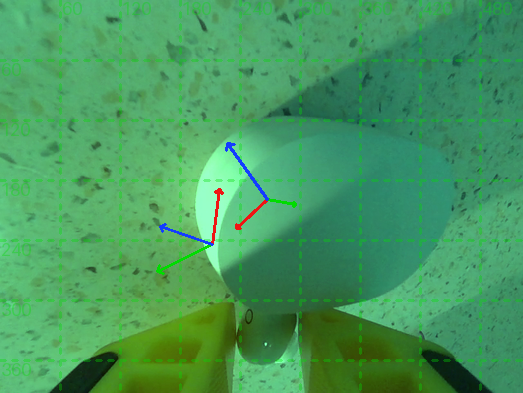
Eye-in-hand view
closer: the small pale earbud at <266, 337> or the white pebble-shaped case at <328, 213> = The white pebble-shaped case
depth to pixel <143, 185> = 6.9 centimeters
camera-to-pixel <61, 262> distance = 6.9 centimeters
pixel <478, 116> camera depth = 10.3 centimeters
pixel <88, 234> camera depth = 6.9 centimeters
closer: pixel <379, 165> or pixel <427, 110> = Pixel <379, 165>
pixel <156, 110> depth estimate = 6.4 centimeters
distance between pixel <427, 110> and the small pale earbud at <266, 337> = 7.9 centimeters
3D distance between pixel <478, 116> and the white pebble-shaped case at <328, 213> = 7.9 centimeters
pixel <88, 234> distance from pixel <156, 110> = 3.0 centimeters
